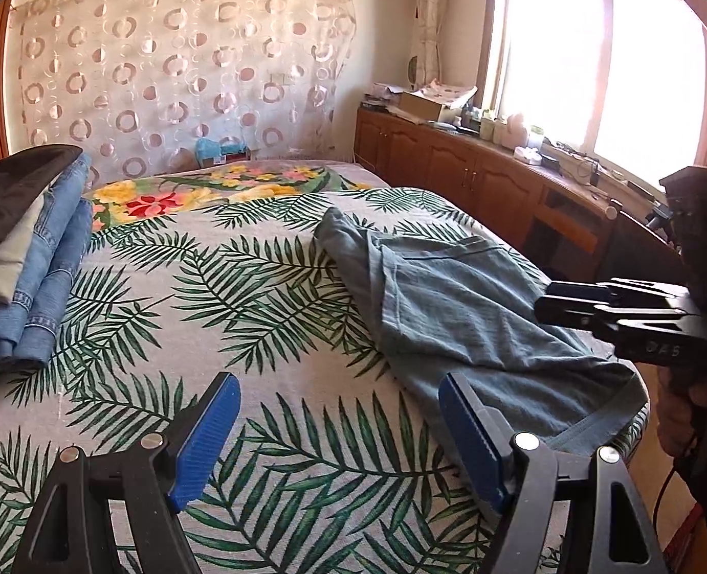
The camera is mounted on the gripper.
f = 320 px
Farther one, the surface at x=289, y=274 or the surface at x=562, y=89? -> surface at x=562, y=89
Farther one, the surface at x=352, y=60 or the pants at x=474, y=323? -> surface at x=352, y=60
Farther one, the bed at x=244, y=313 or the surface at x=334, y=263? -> surface at x=334, y=263
